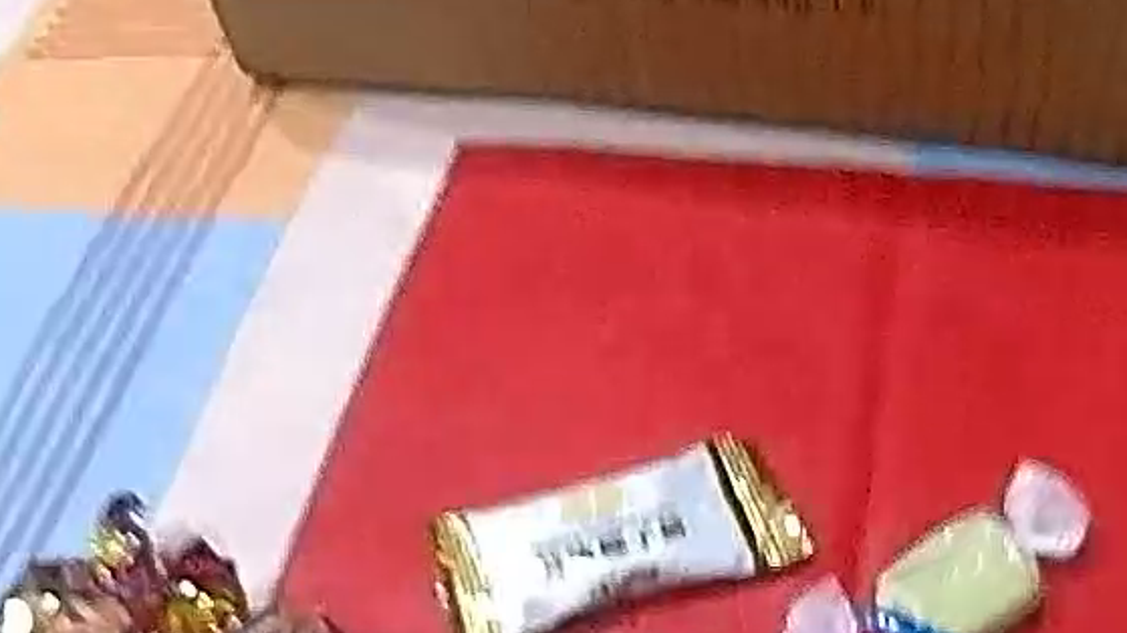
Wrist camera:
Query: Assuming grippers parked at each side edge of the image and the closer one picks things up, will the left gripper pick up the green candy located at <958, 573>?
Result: No
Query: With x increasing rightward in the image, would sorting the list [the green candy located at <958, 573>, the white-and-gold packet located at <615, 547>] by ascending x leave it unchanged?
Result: No
